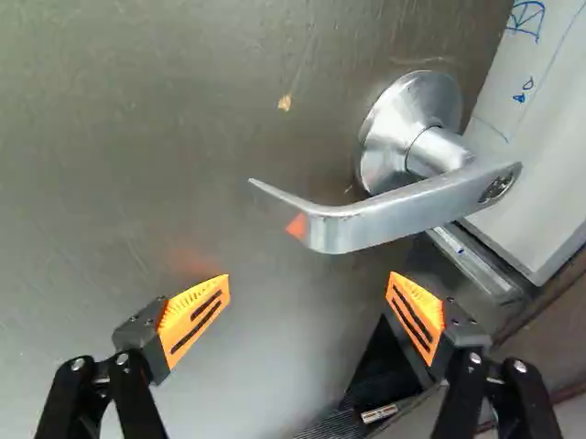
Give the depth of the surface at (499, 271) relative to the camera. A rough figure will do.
around 19 inches
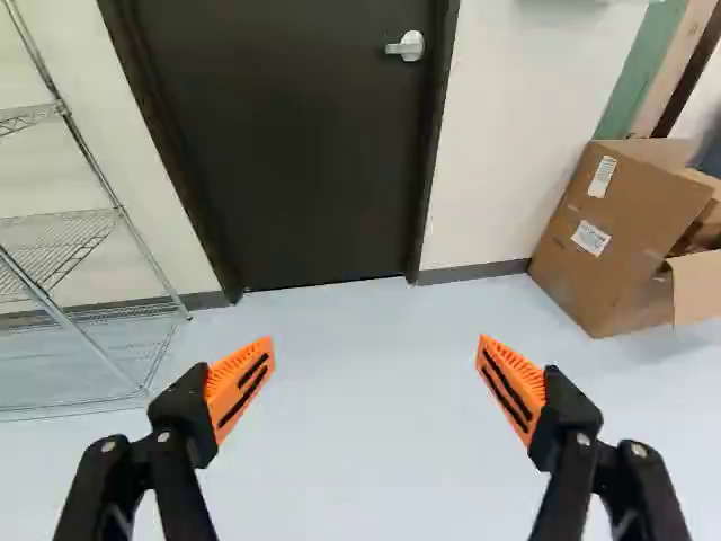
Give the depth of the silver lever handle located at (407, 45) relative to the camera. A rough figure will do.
around 34 inches
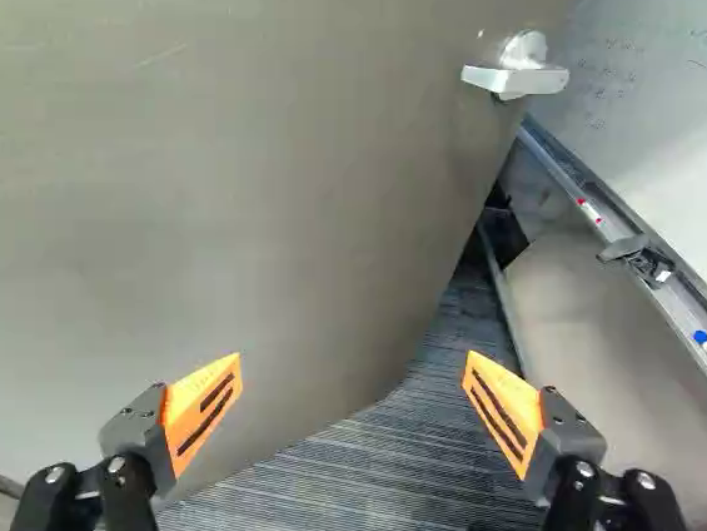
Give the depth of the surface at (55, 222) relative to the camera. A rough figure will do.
around 11 inches
